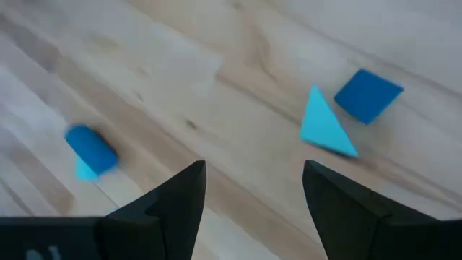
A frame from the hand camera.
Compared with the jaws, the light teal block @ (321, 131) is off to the right.
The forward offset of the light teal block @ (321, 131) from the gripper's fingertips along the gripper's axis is 5.7 centimeters.
